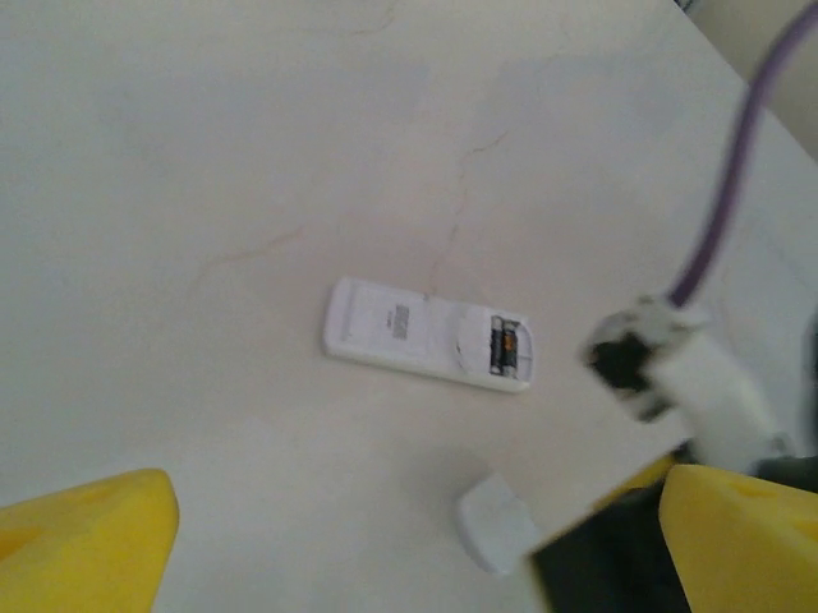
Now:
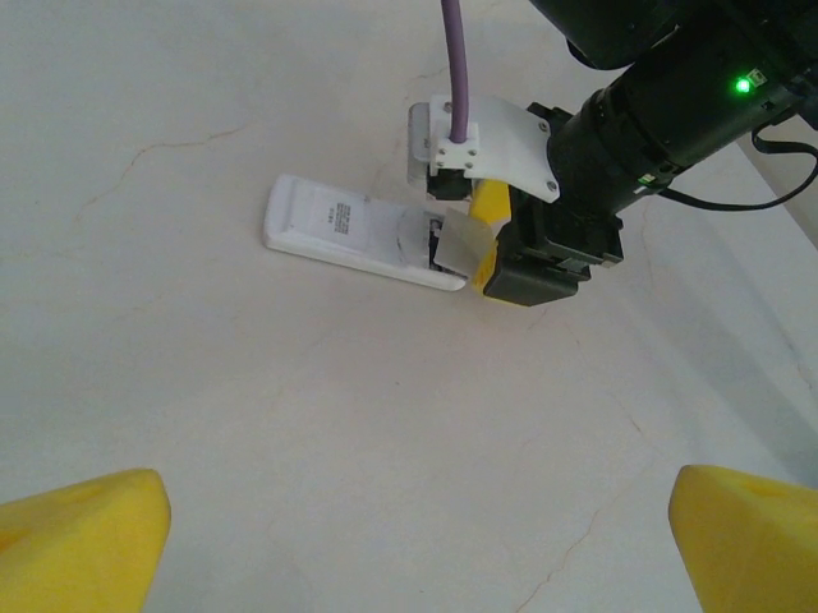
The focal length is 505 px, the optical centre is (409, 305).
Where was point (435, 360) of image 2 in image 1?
[496, 468]
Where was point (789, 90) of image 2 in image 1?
moved
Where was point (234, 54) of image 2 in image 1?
[295, 150]
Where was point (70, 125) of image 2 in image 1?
[145, 242]
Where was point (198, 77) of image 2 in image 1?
[261, 178]
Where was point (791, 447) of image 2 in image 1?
out of view
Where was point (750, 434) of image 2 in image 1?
out of view
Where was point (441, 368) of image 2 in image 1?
[502, 477]
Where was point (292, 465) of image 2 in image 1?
[351, 591]
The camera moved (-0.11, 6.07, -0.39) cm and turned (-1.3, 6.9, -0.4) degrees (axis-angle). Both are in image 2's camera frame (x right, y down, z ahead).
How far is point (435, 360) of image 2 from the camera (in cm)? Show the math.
Match in image 1: (496, 468)
Lens distortion: small
With the camera's turn undone = (496, 468) rotated by (1.3, -6.9, 0.4) degrees = (433, 454)
Parallax in y = 454 - 360 = 94 px
Pixels from centre = 454 - 305 = 149 px
Depth = (focal length * move down - pixels from centre * move ahead) / parallax = (505 * 6.07 - 149 * (-0.39)) / 94 = (3065.35 - (-58.11)) / 94 = 3123.46 / 94 = 33.2 cm
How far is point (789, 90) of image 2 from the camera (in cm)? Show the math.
Match in image 1: it moved, so can't triangulate
Depth ~ 19.7 cm
